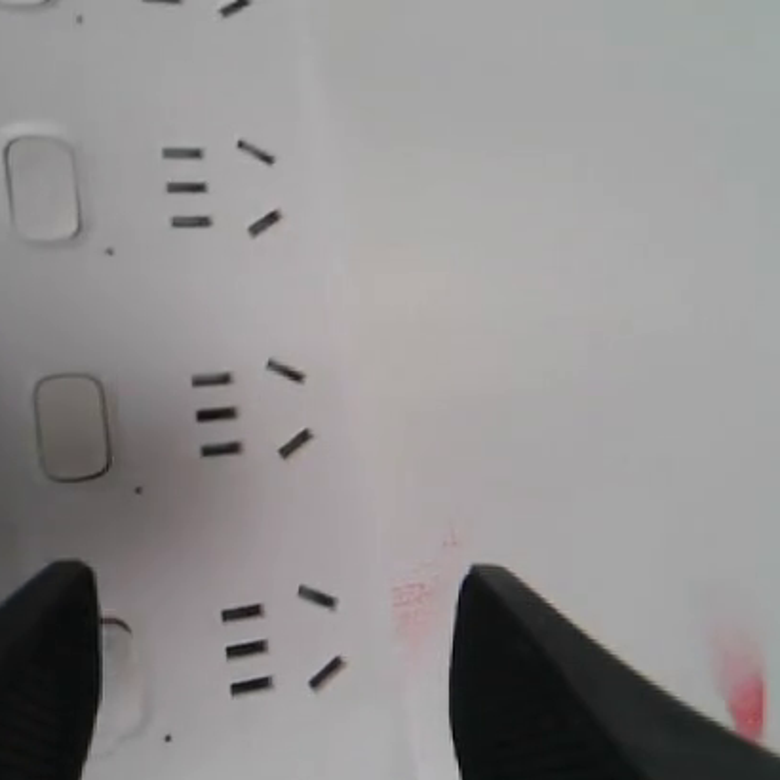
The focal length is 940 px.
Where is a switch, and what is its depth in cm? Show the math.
Position in the image: (71, 408)
Opposite edges: (67, 376), (78, 480)
Apparent size = sqrt((78 - 67)**2 + (480 - 376)**2) = 105 px
Real size ~ 1.7 cm
Distance = focal length * real size / apparent size = 940 * 1.7 / 105 = 15.2 cm
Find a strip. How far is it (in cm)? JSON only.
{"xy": [337, 664], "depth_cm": 16.7}
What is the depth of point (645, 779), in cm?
7.0
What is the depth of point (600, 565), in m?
0.229
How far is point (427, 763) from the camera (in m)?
0.206
